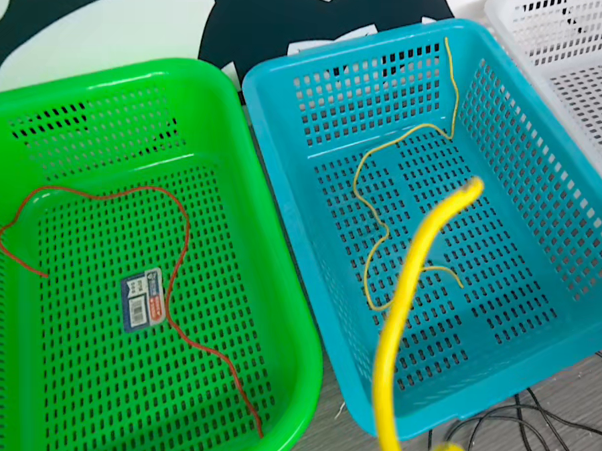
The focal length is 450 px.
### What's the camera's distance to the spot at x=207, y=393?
Around 39.9cm

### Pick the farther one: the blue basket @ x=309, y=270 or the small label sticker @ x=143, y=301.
The small label sticker

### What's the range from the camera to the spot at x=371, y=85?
Around 48.6cm

